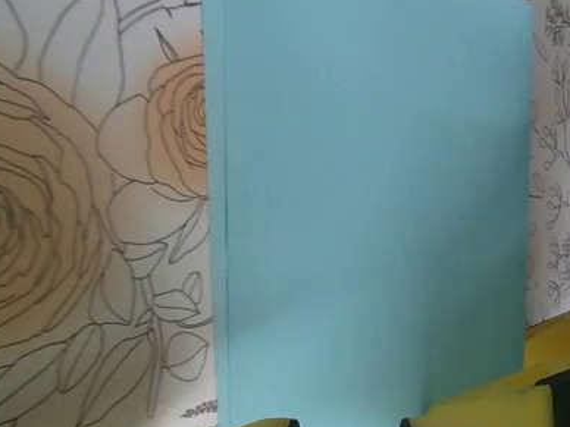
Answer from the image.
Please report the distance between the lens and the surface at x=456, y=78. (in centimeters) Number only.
14.5
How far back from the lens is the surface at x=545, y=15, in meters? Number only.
0.196
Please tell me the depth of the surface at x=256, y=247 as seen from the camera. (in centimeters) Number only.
11.4
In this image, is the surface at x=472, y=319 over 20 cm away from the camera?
nope
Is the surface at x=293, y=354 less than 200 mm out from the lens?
yep
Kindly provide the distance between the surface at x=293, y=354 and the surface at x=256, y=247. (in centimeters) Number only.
2.5
